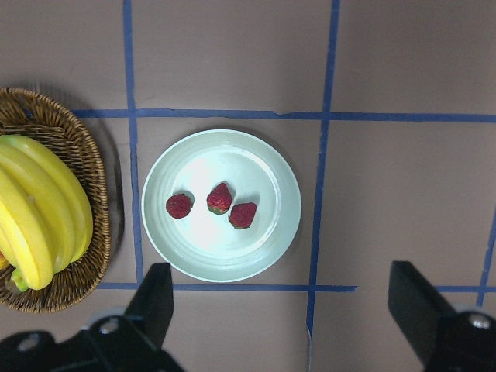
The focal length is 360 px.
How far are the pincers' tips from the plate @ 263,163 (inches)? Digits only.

11.6

